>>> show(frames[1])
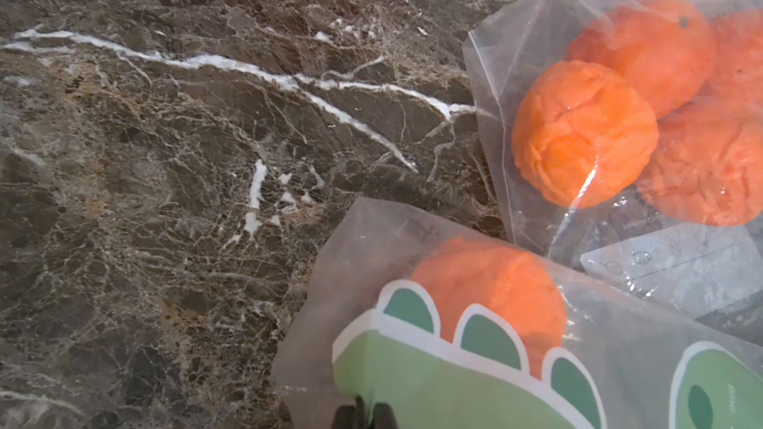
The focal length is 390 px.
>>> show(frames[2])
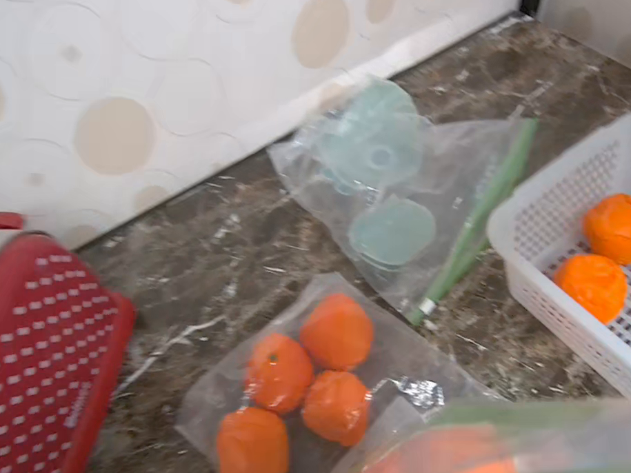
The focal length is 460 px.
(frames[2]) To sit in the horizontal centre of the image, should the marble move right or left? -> right
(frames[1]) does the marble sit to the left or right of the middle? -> left
